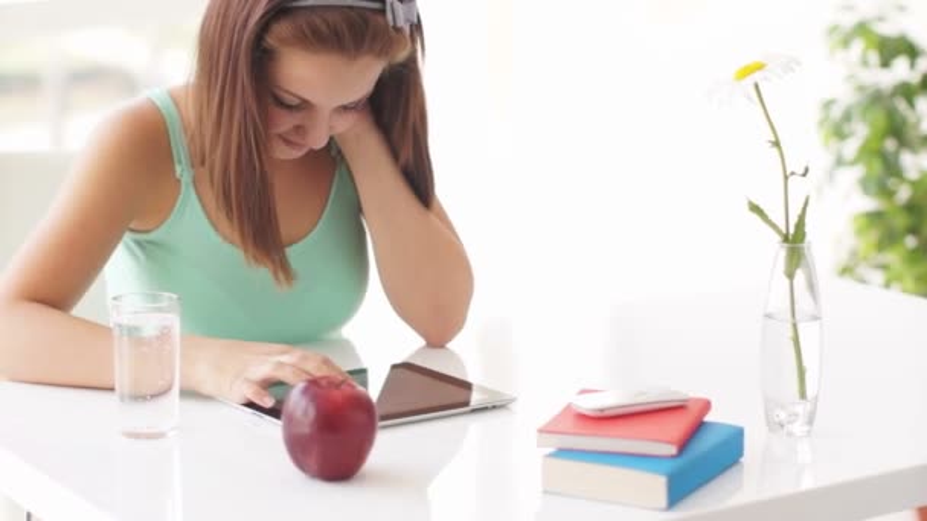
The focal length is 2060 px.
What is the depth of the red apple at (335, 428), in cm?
176.0
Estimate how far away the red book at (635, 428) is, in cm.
176.0
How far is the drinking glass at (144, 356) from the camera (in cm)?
188.9
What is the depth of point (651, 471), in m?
1.721
